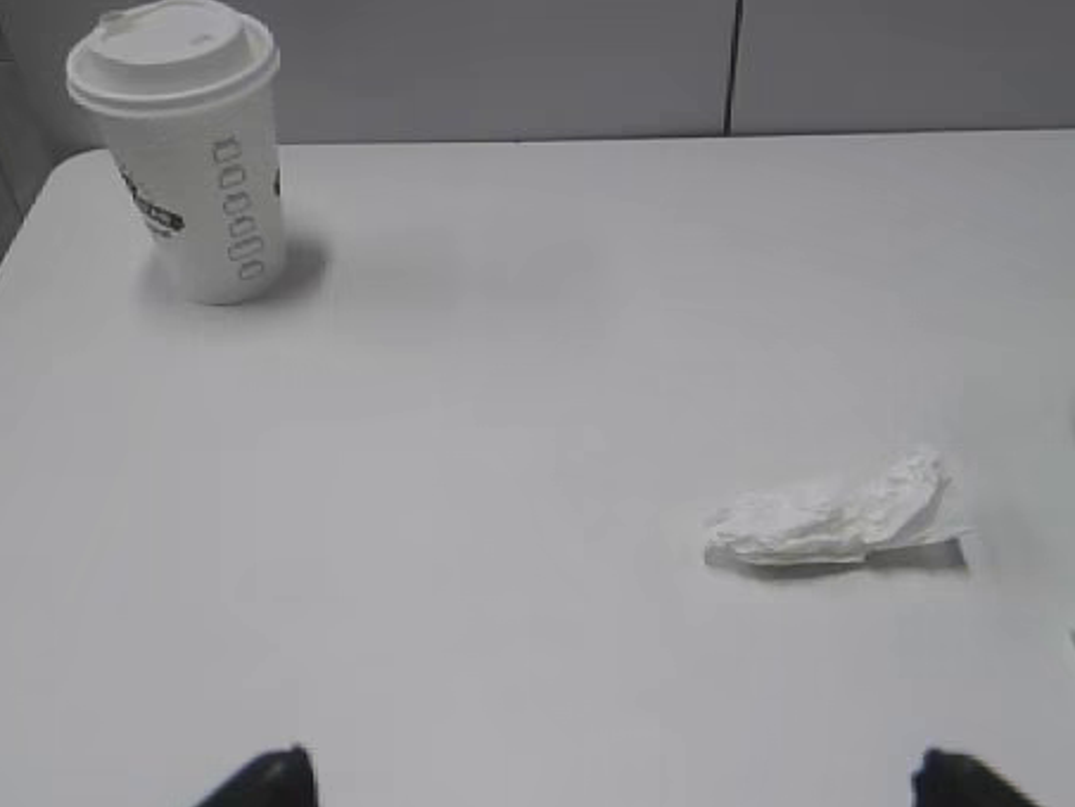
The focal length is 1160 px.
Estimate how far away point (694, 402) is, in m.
0.53
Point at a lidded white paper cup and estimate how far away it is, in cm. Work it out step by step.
Position in the image: (186, 143)
Endpoints: (127, 186), (272, 105)
Size in the image = √((272 - 127)² + (186 - 105)²) = 166 px
Physical size ≈ 7.5 cm
Distance from the camera = focal length × physical size / size in the image = 1160 × 7.5 / 166 = 52.4 cm
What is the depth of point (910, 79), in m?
0.68
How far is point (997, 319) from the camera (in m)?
0.58
